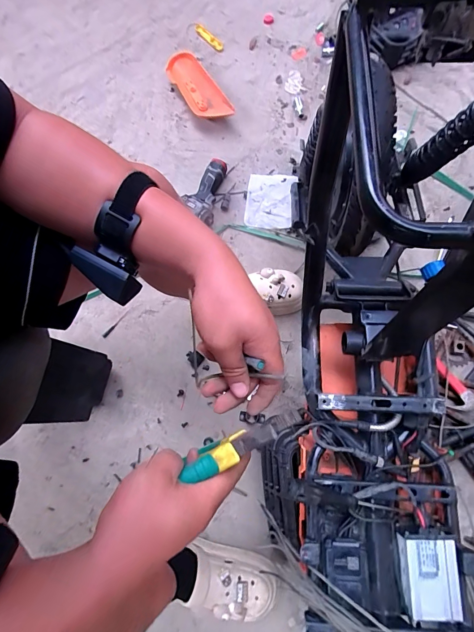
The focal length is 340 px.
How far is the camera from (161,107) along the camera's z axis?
3.470 feet

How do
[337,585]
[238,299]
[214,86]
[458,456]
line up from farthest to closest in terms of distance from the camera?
[214,86]
[458,456]
[337,585]
[238,299]

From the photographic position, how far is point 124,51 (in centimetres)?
111.2

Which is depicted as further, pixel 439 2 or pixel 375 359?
pixel 375 359

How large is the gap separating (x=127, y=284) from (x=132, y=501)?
0.601 ft

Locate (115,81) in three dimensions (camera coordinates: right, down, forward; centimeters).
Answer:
(-40.4, -78.0, 111.4)

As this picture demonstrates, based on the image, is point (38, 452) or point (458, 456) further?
point (38, 452)

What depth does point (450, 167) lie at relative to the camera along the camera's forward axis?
1013 mm

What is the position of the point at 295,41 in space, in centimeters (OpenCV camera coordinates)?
(18.0, -85.1, 104.1)

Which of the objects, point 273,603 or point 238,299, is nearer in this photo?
point 238,299

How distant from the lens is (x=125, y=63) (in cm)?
110.5

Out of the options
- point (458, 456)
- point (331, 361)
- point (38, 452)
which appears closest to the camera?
point (331, 361)

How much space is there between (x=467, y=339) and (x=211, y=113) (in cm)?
95.0

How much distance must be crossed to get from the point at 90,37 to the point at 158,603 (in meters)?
1.658

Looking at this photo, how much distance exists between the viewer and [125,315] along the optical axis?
2.980 feet

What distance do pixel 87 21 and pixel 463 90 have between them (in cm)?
131.1

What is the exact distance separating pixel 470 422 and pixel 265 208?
72.4 centimetres

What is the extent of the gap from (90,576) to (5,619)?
0.054 m

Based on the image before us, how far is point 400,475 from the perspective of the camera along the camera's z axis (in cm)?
50.6

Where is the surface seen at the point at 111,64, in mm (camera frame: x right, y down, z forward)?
(-422, -843, 1125)

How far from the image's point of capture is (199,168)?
101.4 centimetres

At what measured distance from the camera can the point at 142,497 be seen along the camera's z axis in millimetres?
254

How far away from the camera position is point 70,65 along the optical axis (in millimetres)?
1159
